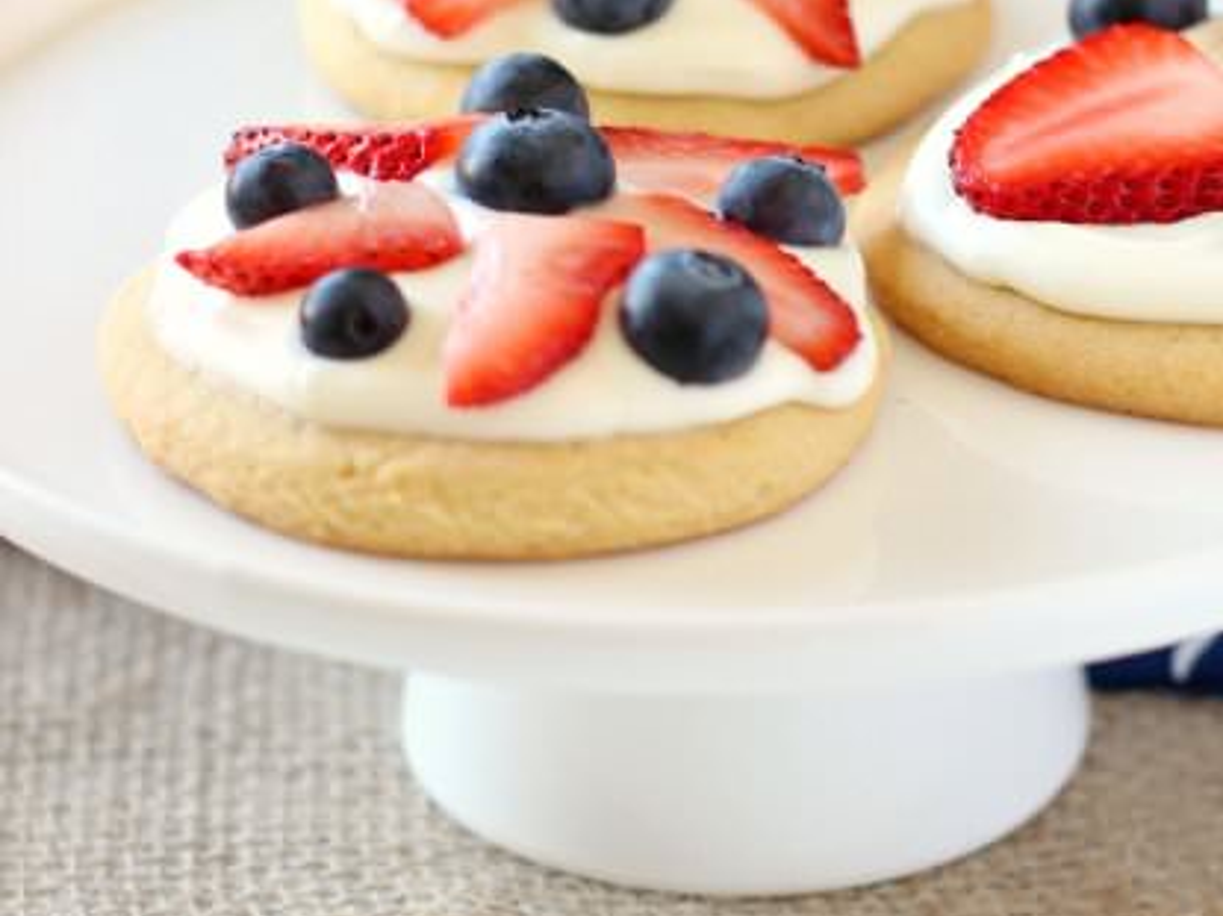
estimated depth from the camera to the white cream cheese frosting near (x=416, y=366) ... 17 inches.
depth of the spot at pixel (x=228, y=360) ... 17 inches.
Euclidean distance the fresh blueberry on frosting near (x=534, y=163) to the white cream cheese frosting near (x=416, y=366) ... 1 inch.
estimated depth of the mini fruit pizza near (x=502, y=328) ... 17 inches.
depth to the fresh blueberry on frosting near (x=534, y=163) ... 17 inches.
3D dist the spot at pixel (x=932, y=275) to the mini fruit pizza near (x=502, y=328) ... 2 inches.
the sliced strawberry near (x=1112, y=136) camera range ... 18 inches.
